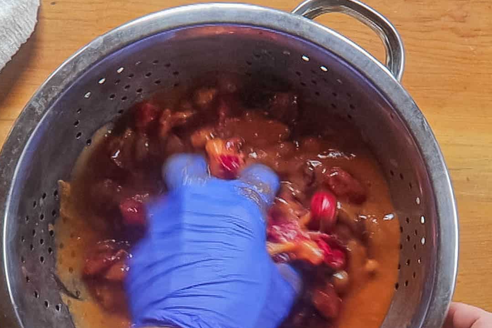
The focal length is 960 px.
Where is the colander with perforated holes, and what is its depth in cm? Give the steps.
Position in the image: (168, 69)
Edges: (12, 129), (450, 299)
Apparent size = sqrt((450 - 12)**2 + (299 - 129)**2) = 470 px
Real size ~ 28.2 cm
Depth = focal length * real size / apparent size = 960 * 28.2 / 470 = 57.6 cm
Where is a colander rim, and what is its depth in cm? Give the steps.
Position in the image: (220, 20)
Edges: (18, 118), (439, 323)
Apparent size = sqrt((439 - 18)**2 + (323 - 118)**2) = 468 px
Real size ~ 27.3 cm
Depth = focal length * real size / apparent size = 960 * 27.3 / 468 = 56.0 cm
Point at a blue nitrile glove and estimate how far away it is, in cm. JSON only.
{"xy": [211, 262], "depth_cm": 58.3}
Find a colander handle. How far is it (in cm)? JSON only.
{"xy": [362, 17], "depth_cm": 58.9}
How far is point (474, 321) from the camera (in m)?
0.57
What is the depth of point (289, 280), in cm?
62.2
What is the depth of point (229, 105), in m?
0.64
